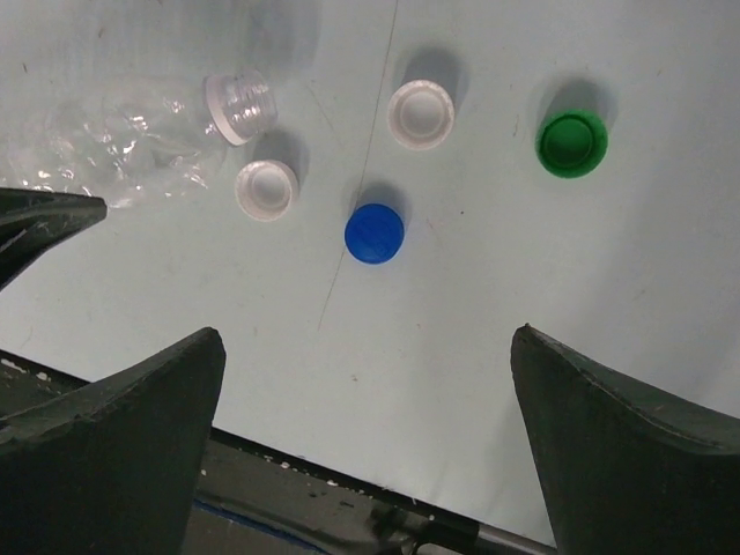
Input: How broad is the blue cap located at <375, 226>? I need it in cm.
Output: Roughly 2.9 centimeters.
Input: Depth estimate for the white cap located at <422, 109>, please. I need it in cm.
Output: Roughly 23.5 centimeters.
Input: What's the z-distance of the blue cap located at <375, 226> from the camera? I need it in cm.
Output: Roughly 25.2 centimeters.
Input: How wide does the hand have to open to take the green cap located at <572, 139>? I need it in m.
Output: Roughly 0.030 meters.
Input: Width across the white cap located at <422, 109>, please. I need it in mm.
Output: Roughly 31 millimeters.
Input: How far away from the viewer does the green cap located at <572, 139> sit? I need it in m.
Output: Roughly 0.228 meters.
